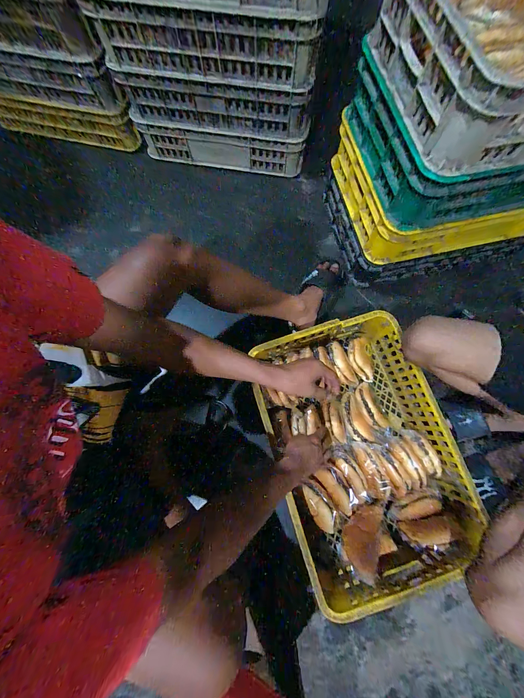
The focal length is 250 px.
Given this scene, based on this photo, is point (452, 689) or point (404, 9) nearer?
point (404, 9)

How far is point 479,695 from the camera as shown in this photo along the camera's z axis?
59.0cm

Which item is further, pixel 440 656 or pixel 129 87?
pixel 129 87

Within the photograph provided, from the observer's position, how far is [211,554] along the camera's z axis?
468 mm

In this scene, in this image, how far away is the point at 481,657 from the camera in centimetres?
61.6

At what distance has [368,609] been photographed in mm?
512

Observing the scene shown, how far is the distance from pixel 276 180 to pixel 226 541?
3.816 ft

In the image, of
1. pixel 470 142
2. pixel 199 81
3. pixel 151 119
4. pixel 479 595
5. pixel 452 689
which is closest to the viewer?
pixel 470 142

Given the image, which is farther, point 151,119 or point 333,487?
point 151,119

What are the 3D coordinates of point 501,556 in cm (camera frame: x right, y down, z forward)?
(49.6, 43.1, 50.9)

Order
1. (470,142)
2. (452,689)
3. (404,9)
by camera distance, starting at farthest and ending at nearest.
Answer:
(452,689) > (404,9) > (470,142)

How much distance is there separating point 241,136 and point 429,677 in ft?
5.41

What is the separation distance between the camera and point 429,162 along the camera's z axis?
451 millimetres

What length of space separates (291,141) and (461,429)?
105.8cm

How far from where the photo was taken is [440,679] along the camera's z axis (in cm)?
59.3

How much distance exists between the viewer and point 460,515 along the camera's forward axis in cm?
59.0

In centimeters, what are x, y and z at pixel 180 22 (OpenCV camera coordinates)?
(-21.6, -86.6, 65.2)

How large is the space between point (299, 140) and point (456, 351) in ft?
2.74

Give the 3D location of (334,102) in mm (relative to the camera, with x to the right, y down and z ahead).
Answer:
(208, -711, 708)

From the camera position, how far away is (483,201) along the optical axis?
20.52 inches

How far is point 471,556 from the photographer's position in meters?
0.54

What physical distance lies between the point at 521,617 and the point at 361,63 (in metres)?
1.19

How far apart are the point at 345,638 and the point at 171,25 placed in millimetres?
1672
